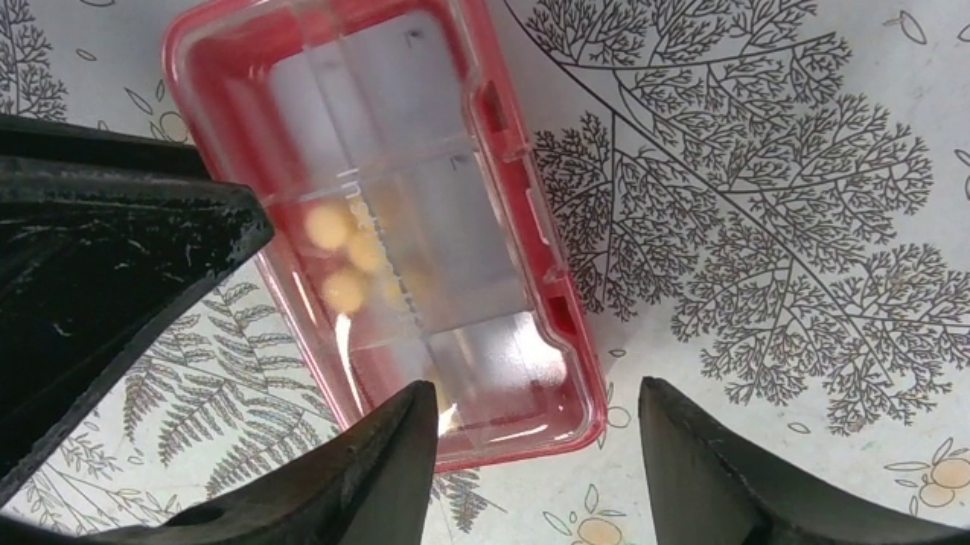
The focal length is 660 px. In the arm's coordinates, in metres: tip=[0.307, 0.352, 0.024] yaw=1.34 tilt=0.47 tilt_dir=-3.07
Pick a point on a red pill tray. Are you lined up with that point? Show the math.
Red pill tray: pixel (338, 84)
Going straight down, the gripper lands at: (545, 364)
Gap right in the picture ≈ -0.045 m
Gap up in the picture ≈ 0.064 m
Picture right, in the arm's axes = (cos(yaw), sin(yaw)) = (cos(1.34), sin(1.34)) = (0.229, 0.973)
Picture up, in the arm's axes = (-sin(yaw), cos(yaw)) = (-0.973, 0.229)
Move = gap right × picture right + gap up × picture up = -0.045 × (0.229, 0.973) + 0.064 × (-0.973, 0.229) = (-0.073, -0.029) m
Target = tip + move = (0.307, 0.352) + (-0.073, -0.029) = (0.234, 0.323) m
Length of the move = √((-0.073)² + (-0.029)²) = 0.079 m
Lined up (within 0.02 m)? 0.079 ≥ 0.02, so no
